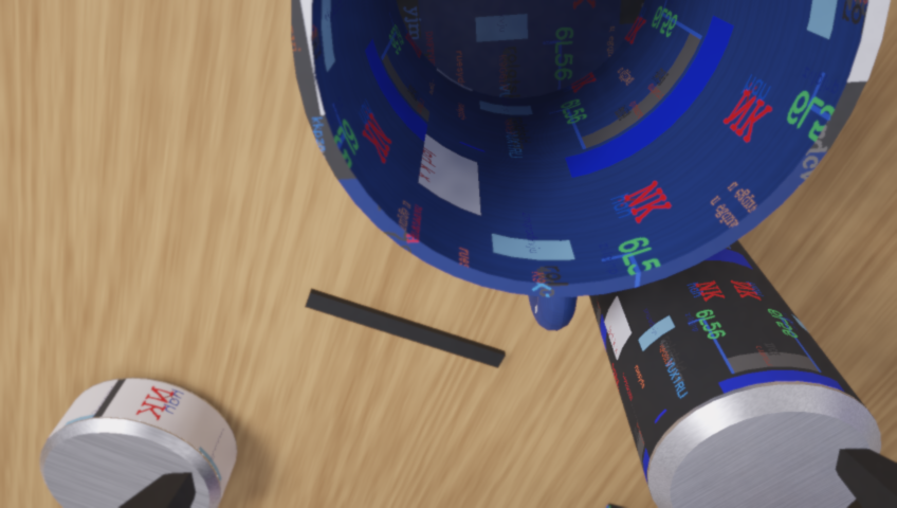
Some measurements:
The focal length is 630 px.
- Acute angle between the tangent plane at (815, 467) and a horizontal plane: 0°
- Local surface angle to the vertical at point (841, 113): 90°
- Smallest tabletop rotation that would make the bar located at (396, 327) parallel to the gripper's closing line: 23°
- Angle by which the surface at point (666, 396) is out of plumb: 0°
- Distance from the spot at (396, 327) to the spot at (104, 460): 15 cm
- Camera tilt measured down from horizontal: 59°
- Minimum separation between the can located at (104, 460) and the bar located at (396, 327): 8 cm
